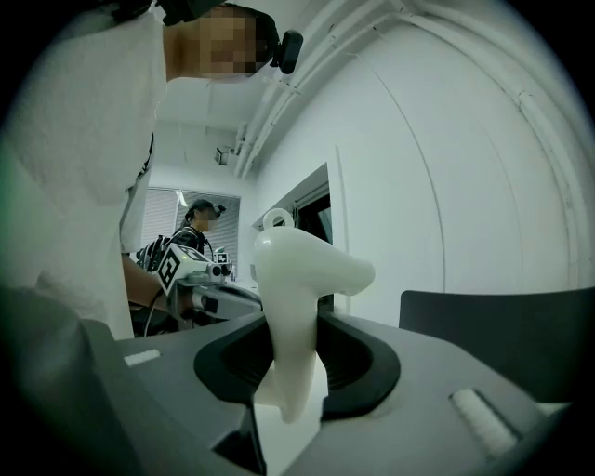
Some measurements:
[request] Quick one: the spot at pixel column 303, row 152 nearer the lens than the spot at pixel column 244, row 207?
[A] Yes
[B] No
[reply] A
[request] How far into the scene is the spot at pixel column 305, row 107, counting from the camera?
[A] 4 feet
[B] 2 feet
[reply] A
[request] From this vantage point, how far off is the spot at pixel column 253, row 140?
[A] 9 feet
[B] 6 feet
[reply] B
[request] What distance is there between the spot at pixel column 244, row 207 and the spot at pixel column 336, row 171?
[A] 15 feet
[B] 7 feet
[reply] B
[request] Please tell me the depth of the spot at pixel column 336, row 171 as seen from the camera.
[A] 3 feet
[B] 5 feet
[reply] A
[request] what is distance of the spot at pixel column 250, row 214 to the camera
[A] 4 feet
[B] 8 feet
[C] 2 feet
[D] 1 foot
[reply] B
